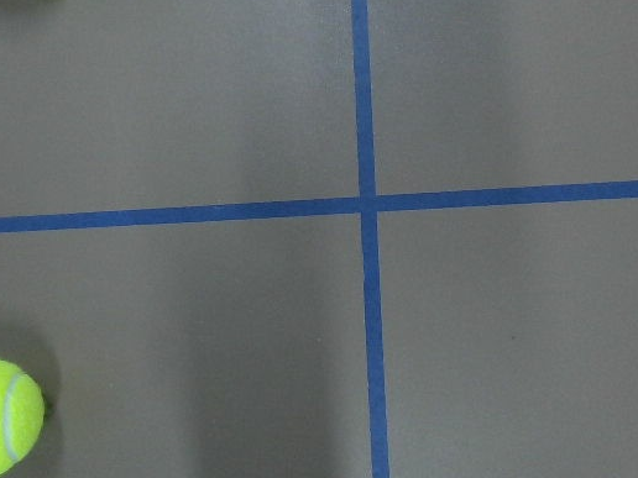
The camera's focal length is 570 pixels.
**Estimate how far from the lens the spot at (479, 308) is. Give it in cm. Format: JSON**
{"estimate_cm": 34.3}

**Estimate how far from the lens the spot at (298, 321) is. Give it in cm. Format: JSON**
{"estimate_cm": 35.4}

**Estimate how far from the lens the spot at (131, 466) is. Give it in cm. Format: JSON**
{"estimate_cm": 35.9}

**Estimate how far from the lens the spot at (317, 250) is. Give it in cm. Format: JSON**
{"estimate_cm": 35.5}

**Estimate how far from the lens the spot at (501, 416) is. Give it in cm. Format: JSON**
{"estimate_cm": 33.9}

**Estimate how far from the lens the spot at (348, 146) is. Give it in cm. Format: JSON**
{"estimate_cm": 35.6}

